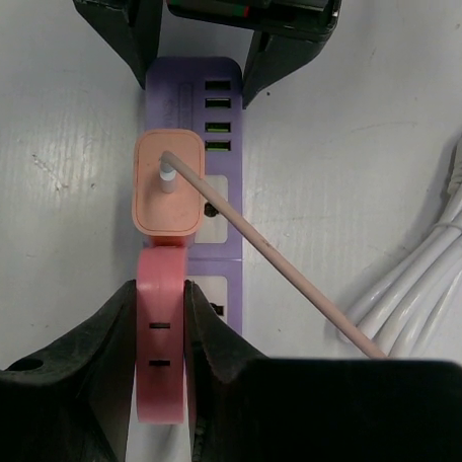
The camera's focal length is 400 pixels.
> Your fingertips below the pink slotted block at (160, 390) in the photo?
No
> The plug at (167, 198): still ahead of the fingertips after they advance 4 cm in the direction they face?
No
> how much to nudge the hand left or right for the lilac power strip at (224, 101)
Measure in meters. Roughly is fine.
0.03 m to the right
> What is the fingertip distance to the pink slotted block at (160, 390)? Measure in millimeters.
Approximately 106 mm
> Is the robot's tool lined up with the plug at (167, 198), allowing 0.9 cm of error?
No
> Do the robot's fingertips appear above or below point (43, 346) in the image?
Above
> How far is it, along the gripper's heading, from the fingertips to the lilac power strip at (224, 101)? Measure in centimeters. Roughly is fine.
Approximately 10 cm
